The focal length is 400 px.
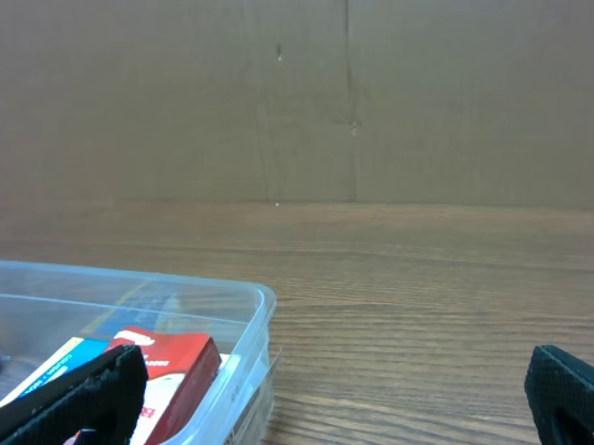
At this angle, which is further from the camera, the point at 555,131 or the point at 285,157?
the point at 285,157

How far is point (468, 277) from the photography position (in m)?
0.43

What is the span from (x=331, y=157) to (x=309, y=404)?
39.9 centimetres

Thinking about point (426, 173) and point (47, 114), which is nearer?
point (426, 173)

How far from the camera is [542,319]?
0.35m

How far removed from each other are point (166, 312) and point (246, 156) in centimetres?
39.4

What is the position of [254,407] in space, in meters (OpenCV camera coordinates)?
(-0.026, 0.115, 0.252)

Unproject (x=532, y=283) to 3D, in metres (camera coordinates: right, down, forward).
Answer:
(0.249, 0.065, 0.403)

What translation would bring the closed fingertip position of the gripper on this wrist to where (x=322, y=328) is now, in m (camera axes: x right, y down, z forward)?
(0.017, 0.067, 0.290)

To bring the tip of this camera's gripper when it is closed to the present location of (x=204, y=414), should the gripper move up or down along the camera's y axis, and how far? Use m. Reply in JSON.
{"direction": "down", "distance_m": 0.054}

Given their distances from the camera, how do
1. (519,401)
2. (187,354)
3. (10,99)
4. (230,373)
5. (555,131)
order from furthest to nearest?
(10,99) > (555,131) > (519,401) > (187,354) > (230,373)

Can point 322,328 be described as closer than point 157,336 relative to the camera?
No

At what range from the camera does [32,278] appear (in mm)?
350

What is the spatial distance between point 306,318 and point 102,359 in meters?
0.33

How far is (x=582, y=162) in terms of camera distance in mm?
522

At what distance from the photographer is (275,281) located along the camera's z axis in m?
0.47

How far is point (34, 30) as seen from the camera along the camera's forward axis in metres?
0.66

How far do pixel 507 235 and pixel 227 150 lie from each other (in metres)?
0.44

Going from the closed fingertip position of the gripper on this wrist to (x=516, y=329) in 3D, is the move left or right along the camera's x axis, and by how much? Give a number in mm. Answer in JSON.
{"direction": "right", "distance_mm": 192}

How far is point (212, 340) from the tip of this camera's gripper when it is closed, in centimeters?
19.1

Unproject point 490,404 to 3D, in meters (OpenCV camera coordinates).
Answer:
(0.143, 0.135, 0.284)

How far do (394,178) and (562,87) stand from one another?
25.3 centimetres

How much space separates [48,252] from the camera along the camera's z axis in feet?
1.96

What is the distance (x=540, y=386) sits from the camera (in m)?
0.08

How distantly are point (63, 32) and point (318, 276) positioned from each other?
1.835 feet

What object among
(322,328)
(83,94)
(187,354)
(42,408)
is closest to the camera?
(42,408)

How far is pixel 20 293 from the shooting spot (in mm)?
364
